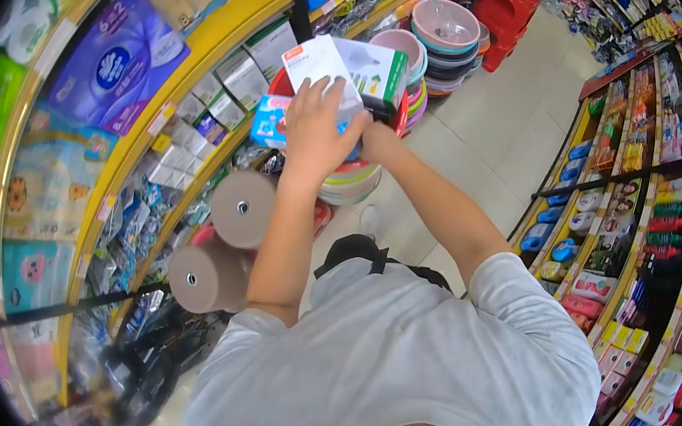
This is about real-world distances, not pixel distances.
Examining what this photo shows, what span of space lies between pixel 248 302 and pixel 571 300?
1.010m

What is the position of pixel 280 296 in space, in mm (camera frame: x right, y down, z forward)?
(-91, 125, 371)

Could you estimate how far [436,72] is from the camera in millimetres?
1052

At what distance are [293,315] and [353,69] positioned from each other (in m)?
0.497

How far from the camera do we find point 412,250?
1354 mm

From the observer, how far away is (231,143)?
830 mm

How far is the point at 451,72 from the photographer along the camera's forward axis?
1051 millimetres

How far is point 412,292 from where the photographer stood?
36.4cm

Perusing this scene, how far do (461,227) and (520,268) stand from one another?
0.110 m

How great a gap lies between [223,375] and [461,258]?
355 mm

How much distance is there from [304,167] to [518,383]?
34.4cm

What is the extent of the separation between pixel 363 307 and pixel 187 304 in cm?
75.6

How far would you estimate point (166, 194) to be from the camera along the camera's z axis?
2.393 ft

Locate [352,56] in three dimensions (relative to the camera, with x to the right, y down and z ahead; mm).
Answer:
(20, -342, 502)

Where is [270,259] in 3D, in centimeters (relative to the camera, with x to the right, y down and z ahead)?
(-10.0, 6.6, 36.2)

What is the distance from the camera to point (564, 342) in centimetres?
16.1

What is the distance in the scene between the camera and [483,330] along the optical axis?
0.223 metres

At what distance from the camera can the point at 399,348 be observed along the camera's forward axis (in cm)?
22.8
